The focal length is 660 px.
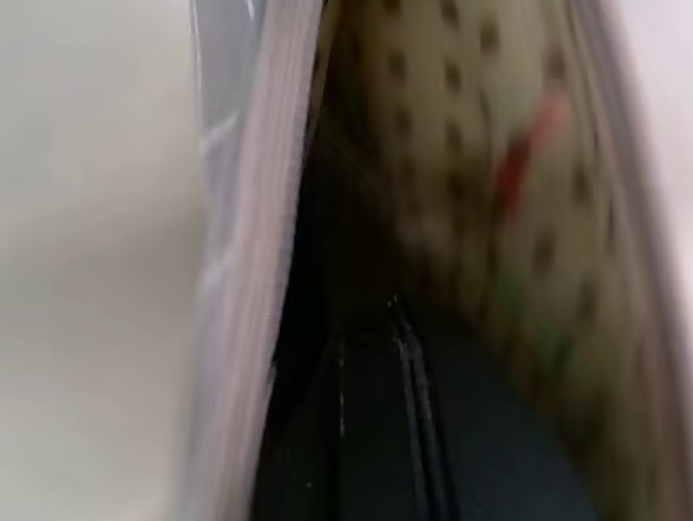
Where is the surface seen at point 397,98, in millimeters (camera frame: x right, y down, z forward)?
(7, -23, 93)

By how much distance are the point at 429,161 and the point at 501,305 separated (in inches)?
0.89

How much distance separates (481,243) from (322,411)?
0.116 ft

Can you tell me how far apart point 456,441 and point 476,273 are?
0.032 meters

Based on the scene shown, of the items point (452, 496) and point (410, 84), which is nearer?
point (452, 496)

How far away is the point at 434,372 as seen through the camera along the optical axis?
0.073 m

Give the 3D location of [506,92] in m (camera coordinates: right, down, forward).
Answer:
(0.022, -0.023, 0.089)

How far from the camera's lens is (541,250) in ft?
0.276

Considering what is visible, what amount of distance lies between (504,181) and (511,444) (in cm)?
3.8

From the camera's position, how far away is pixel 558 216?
3.29 inches

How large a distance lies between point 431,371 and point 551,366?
0.68 inches

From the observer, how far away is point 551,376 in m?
0.080

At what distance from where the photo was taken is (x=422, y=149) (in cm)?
9.4

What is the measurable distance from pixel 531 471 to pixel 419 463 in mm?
11

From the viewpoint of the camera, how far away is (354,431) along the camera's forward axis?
67 mm

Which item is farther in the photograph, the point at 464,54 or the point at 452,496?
the point at 464,54

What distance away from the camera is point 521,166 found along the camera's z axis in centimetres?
8.7

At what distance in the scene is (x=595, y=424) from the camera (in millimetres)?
74

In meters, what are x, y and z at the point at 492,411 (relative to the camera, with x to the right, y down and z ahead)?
(0.015, 0.016, 0.068)

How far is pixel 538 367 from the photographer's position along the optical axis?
0.082 meters
